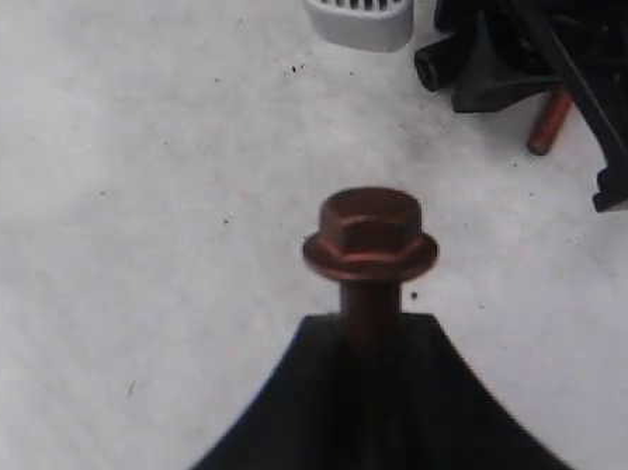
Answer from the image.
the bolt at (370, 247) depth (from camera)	99 millimeters.
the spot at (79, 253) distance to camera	253 millimeters.
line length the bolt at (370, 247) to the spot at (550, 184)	190 millimeters.
